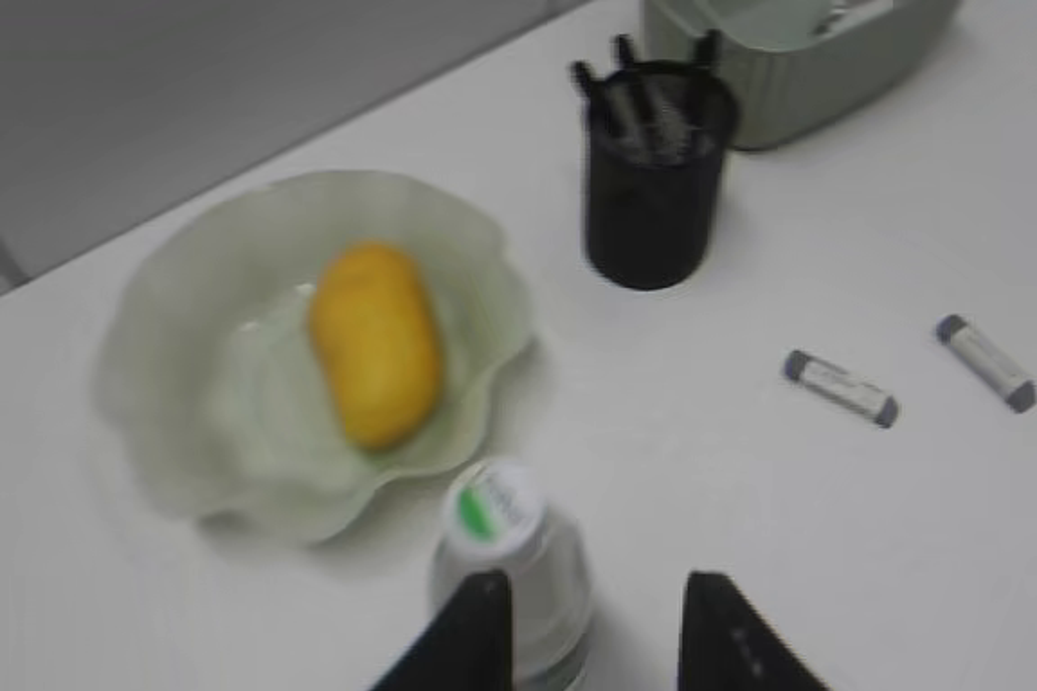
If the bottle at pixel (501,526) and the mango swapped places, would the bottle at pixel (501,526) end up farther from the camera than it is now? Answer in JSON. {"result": "yes"}
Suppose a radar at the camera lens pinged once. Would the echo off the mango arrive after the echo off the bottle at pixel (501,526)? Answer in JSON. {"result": "yes"}
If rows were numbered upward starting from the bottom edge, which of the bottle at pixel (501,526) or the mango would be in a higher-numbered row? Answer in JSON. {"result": "the mango"}
